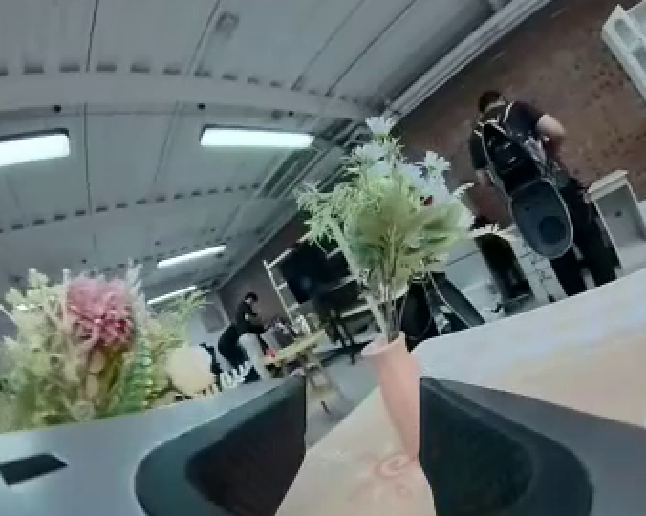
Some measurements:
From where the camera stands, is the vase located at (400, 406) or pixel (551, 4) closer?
vase located at (400, 406)
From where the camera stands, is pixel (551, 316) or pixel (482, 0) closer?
pixel (551, 316)
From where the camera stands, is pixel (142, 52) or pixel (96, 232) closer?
pixel (142, 52)
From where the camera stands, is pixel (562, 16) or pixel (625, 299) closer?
pixel (625, 299)
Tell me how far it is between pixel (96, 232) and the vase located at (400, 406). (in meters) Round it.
4.3
